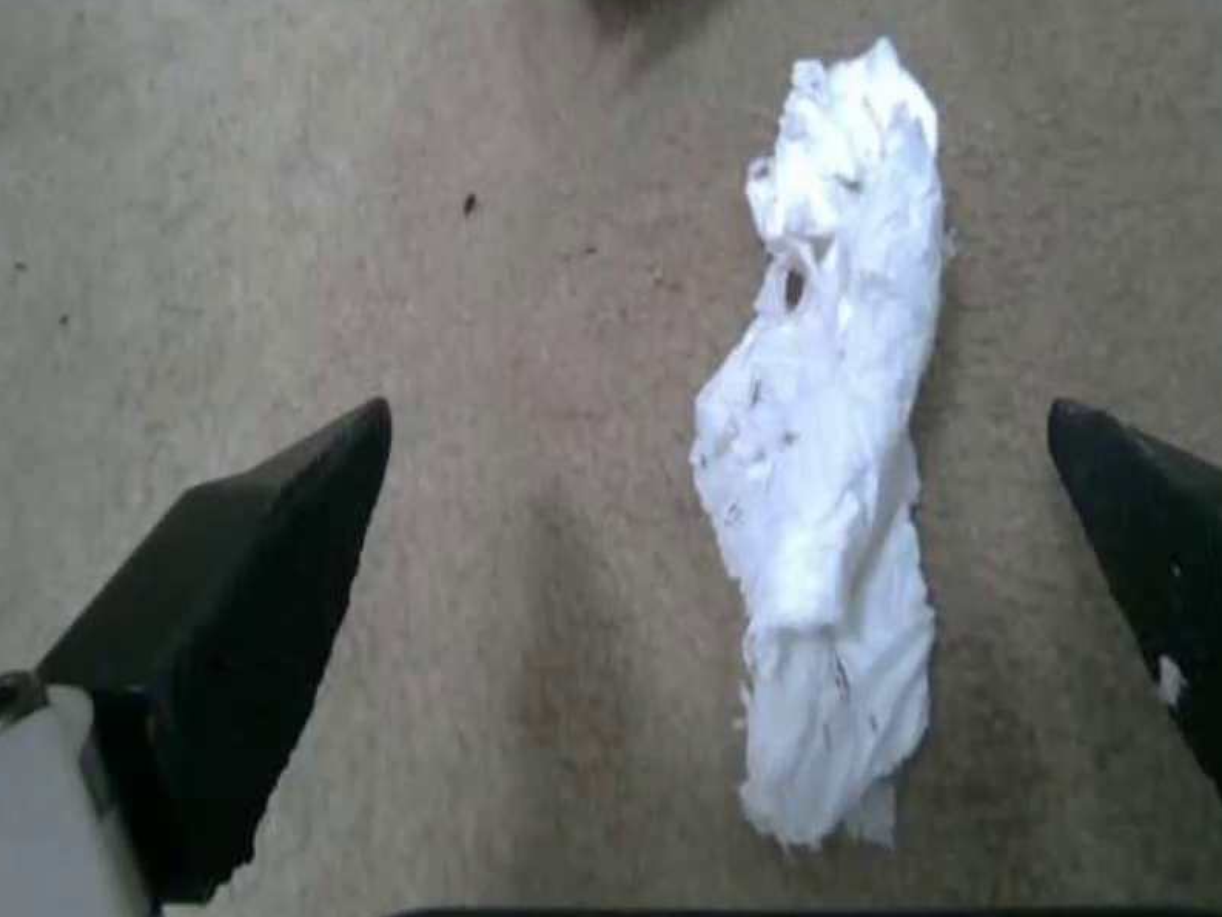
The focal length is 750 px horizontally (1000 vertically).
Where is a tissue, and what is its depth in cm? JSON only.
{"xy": [802, 452], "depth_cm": 12.8}
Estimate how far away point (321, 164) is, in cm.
19.3
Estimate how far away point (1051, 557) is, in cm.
14.4
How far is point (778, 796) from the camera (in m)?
0.121
